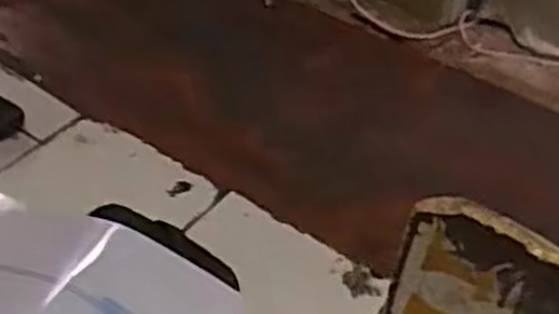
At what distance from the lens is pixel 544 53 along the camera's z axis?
1.598 meters

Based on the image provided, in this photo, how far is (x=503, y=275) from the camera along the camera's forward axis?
2.308 feet

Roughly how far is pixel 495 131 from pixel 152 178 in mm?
591

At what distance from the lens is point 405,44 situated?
165.1cm

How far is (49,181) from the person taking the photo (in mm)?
1294

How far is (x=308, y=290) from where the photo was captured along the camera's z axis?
1.208m

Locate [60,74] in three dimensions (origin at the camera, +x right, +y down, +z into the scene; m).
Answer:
(-0.433, -0.162, 1.705)

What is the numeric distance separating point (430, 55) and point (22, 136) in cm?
77.2

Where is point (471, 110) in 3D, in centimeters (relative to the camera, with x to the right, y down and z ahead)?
(33.5, -8.1, 152.2)

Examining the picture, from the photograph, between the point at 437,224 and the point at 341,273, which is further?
the point at 341,273

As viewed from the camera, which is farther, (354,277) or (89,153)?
(89,153)

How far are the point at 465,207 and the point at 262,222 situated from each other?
596 mm

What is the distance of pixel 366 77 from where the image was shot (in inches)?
60.62

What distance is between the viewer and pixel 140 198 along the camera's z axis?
128.1 centimetres

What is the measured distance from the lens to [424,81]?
1574 mm

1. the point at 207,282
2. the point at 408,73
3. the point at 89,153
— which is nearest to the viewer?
the point at 207,282

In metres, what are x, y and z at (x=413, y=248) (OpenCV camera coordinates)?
(0.116, 0.079, 0.748)

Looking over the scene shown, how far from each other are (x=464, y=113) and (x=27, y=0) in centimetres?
89.6

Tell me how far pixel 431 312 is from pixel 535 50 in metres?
0.949

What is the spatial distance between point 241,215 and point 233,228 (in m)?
0.025

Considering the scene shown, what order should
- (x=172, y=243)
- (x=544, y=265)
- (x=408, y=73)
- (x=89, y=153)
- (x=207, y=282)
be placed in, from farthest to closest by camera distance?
(x=408, y=73) > (x=89, y=153) > (x=172, y=243) > (x=207, y=282) > (x=544, y=265)

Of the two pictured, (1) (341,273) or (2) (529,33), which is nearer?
(1) (341,273)

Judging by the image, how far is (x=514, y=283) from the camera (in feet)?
2.295
